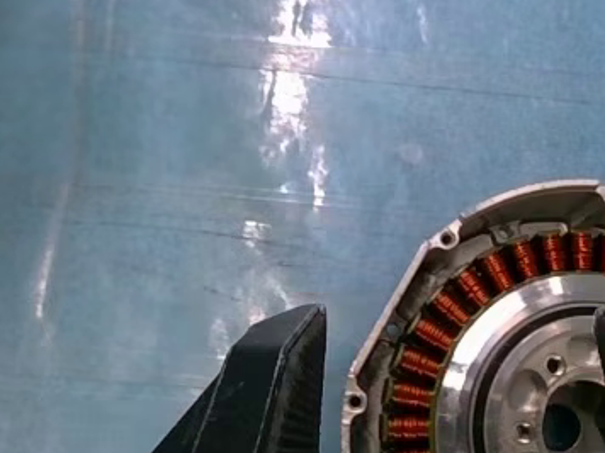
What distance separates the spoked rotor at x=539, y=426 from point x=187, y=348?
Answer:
Around 84 millimeters.
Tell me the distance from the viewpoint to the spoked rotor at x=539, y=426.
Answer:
The depth is 126 millimeters.
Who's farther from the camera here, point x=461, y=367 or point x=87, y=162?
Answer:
Point x=87, y=162 is deeper.
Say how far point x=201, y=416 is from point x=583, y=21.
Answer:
Somewhere around 166 millimeters.
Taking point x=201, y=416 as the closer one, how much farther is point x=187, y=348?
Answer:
By about 93 millimeters.
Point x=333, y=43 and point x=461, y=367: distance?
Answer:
About 97 millimeters, straight-line.
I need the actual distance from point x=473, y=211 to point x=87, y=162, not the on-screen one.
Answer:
Straight line: 99 millimeters.
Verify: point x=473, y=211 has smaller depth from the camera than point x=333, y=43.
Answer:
Yes
